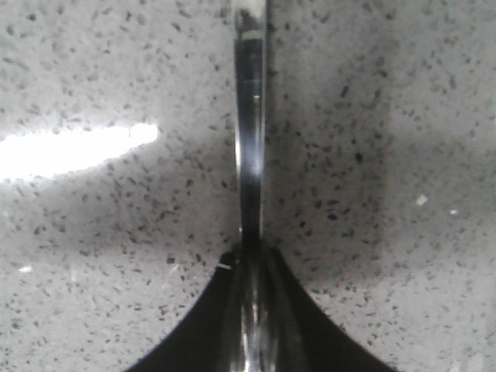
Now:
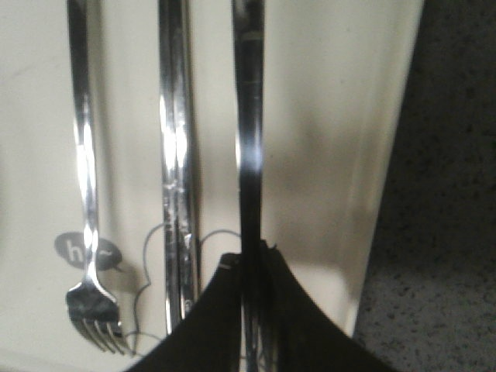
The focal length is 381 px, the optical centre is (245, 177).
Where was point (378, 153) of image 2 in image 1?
out of view
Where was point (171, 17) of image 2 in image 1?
out of view
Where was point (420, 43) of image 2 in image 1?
out of view
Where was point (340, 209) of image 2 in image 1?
out of view
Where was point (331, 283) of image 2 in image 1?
out of view
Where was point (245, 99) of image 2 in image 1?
moved
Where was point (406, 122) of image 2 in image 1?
out of view
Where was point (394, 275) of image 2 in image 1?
out of view
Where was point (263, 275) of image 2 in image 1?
on the gripper
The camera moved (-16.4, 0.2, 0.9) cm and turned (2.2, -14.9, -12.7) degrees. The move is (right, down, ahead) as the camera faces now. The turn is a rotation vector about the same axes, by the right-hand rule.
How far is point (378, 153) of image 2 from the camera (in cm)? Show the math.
Same point in image 1: out of view, so can't triangulate
Depth by eye ≈ 12.9 cm
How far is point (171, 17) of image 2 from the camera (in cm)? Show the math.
Same point in image 1: out of view, so can't triangulate
Depth by eye ≈ 12.9 cm
